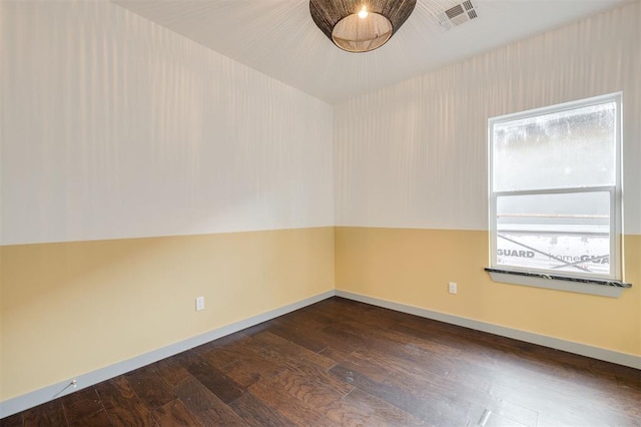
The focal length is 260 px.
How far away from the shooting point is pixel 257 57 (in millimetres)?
2689

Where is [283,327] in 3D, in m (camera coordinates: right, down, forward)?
(-0.40, 1.23, 2.86)

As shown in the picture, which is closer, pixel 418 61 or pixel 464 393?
pixel 464 393

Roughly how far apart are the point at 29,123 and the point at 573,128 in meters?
4.13

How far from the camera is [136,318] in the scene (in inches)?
83.4

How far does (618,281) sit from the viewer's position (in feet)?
6.82

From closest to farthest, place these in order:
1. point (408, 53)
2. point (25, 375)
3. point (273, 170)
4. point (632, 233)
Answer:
1. point (25, 375)
2. point (632, 233)
3. point (408, 53)
4. point (273, 170)

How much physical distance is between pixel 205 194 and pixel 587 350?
3578 millimetres

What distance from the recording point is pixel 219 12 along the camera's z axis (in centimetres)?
208

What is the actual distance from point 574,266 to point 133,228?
371cm

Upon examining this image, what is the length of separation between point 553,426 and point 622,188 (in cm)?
184

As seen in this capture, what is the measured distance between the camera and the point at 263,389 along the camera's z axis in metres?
1.85

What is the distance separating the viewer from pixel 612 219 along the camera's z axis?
2.13 m

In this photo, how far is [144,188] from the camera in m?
2.16

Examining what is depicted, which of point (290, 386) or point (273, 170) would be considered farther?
point (273, 170)

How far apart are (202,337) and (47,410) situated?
104 centimetres

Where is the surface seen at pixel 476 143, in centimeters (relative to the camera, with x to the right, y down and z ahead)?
(160, -72, 271)

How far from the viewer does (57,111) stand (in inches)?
70.3

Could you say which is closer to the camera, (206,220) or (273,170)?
(206,220)

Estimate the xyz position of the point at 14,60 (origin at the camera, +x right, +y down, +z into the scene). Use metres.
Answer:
(-1.90, -0.95, 1.64)

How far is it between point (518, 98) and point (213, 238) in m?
3.20

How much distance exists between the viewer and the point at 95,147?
1935 mm

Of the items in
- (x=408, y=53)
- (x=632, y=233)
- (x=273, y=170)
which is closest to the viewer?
(x=632, y=233)
